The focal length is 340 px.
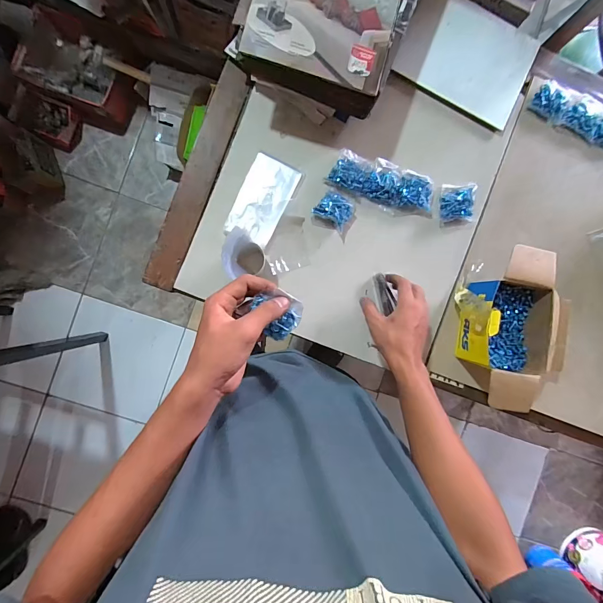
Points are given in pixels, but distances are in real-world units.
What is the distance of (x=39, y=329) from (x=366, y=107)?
1.431 m

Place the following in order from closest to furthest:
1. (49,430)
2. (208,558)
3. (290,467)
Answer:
1. (208,558)
2. (290,467)
3. (49,430)

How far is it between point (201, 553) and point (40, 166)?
145.3cm

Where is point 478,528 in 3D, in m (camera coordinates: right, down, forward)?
(0.189, 0.242, 0.365)

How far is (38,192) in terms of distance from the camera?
1.240m

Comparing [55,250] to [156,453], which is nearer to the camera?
[156,453]

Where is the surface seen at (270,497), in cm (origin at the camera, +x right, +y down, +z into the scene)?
(-2.3, 14.2, 24.8)

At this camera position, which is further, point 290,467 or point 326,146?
point 326,146

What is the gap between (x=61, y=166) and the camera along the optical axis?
1286 mm

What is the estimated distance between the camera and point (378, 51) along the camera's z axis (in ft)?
1.690

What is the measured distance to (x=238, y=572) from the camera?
19.1 centimetres

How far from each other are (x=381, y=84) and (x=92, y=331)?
128.7 centimetres

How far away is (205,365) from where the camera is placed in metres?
0.332

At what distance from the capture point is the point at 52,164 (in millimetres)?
1247

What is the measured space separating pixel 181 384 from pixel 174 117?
3.947 feet

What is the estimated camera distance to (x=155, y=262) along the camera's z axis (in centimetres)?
59.2

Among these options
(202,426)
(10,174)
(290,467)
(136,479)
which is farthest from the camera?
(10,174)

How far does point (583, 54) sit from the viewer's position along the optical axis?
0.999 metres

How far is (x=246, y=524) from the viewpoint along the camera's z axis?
22.4 cm

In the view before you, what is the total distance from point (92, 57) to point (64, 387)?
1.187m

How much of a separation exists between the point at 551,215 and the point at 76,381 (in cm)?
156.1

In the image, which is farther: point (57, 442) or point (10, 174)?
point (57, 442)

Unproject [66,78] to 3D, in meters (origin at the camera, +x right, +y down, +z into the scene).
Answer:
(-0.856, -0.811, 1.243)
